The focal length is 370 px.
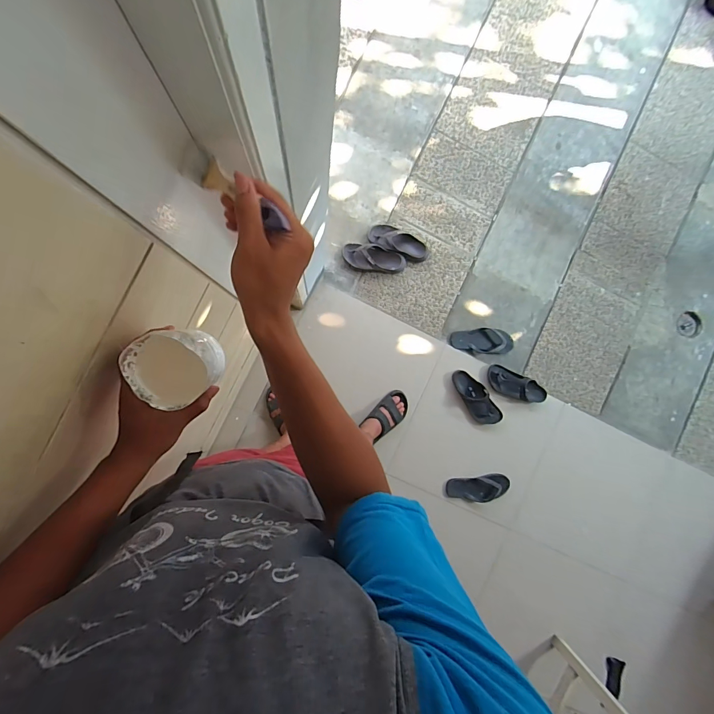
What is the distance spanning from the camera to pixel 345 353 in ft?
5.043

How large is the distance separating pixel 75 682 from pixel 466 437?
1537mm

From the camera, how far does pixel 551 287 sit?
1.686m

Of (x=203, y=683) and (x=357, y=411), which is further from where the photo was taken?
(x=357, y=411)

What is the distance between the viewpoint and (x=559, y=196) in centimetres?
169.7

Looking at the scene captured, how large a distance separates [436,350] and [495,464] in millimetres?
604

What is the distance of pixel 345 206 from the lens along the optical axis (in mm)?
1567

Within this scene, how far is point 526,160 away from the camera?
1674mm

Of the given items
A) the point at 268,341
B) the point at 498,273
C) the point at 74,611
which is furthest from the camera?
the point at 498,273

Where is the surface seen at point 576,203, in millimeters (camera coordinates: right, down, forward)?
(1014, -710, 1714)

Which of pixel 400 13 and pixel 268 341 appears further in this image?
pixel 400 13

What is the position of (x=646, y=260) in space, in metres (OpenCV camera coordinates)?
(1.342, -0.445, 1.714)

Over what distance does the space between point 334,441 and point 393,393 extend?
115.2 centimetres

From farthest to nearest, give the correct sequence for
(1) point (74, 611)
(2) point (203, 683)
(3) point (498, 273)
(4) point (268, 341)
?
(3) point (498, 273) → (4) point (268, 341) → (1) point (74, 611) → (2) point (203, 683)

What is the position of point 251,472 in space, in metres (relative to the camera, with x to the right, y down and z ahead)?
(-0.155, 0.170, 0.545)

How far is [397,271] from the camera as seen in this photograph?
1574 mm

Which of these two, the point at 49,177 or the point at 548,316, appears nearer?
the point at 49,177

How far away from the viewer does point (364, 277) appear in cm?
157.0

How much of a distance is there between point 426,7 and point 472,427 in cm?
185.4

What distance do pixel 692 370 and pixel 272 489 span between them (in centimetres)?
213.9

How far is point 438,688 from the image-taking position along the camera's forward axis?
0.211 meters

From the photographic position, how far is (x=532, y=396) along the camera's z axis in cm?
160.5

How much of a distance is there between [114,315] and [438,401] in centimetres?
134.2
